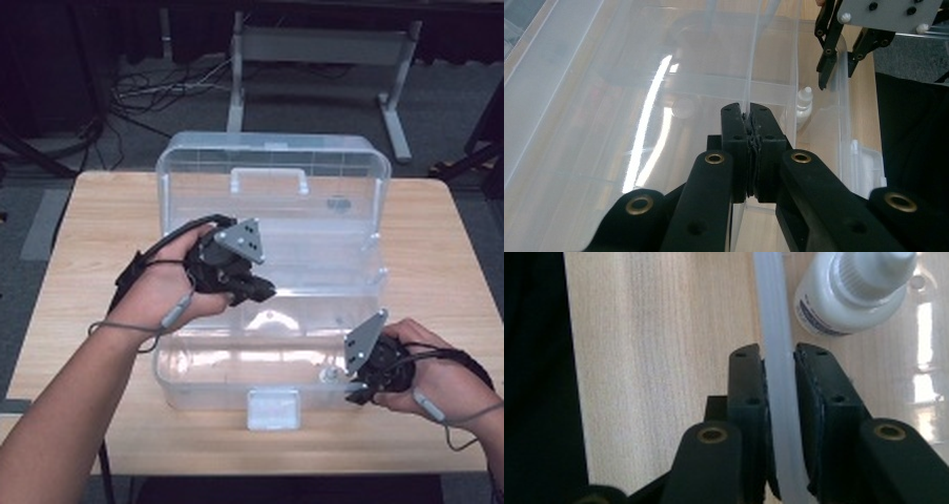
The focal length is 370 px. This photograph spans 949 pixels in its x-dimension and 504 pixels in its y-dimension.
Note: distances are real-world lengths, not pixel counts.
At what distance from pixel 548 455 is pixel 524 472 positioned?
0.016 m

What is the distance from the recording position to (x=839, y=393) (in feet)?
0.236

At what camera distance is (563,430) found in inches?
9.30

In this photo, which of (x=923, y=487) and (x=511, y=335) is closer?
(x=923, y=487)

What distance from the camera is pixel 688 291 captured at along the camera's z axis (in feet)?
0.541

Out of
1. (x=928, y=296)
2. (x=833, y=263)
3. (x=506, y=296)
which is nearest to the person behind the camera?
(x=833, y=263)

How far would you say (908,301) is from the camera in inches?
6.23

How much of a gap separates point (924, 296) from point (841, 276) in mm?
84

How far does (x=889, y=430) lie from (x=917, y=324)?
11.7 centimetres

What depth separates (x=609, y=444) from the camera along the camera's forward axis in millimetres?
172

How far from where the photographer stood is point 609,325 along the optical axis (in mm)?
168

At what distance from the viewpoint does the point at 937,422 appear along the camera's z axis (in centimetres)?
16.2

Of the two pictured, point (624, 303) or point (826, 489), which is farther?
point (624, 303)

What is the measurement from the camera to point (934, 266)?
0.156 meters

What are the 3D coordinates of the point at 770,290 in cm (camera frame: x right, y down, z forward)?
(0.8, -1.5, 6.3)

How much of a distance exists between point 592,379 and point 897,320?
14.0 cm

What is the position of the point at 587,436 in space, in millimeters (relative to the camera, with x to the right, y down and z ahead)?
(-62, 26, 171)

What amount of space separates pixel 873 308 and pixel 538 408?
0.678 feet

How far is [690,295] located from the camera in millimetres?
165

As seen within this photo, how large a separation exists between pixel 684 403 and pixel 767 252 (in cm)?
11.6

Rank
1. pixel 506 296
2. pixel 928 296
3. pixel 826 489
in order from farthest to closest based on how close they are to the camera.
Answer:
pixel 506 296 > pixel 928 296 > pixel 826 489

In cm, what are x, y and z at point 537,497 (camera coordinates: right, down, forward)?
(-11.6, 7.4, 23.9)

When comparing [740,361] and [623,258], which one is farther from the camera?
[623,258]
